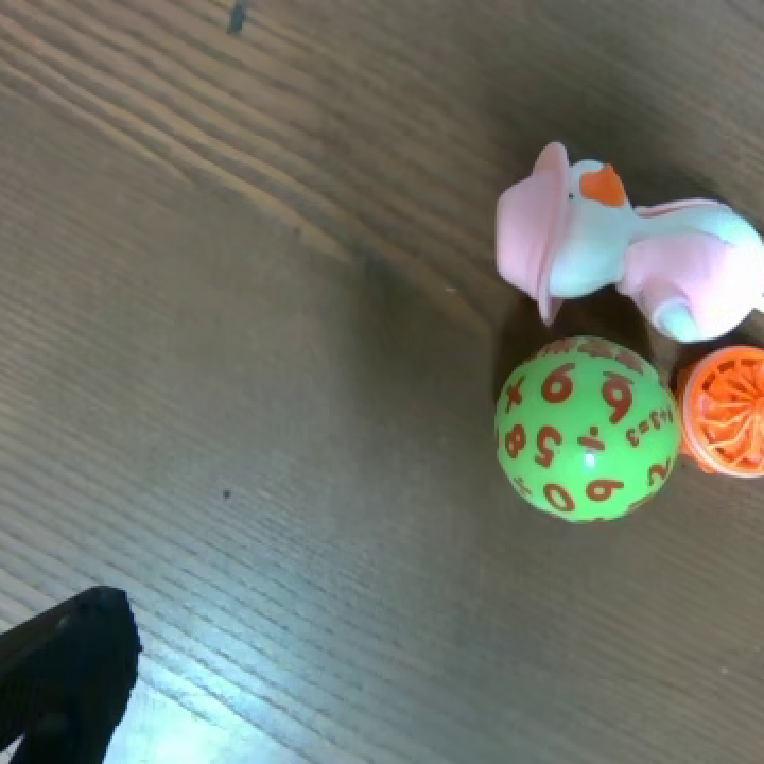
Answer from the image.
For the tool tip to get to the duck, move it 8.4 centimetres to the right, 0.4 centimetres up and 17.5 centimetres forward.
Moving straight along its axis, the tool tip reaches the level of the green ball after 12.1 centimetres.
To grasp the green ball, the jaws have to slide right.
